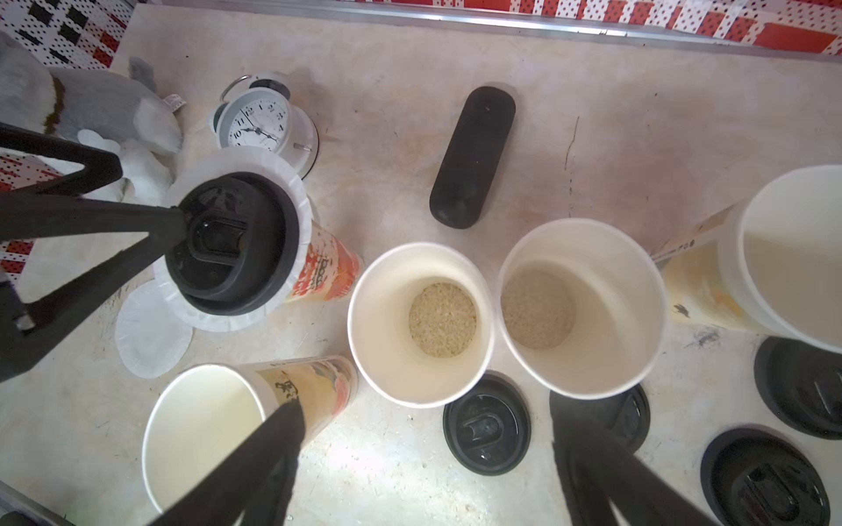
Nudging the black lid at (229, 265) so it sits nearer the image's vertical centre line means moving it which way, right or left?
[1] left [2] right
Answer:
[2]
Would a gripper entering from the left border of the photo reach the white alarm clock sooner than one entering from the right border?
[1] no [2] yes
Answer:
[2]
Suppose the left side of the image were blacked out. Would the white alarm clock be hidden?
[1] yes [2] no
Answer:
[1]
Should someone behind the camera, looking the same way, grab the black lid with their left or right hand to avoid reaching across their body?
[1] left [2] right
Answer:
[1]
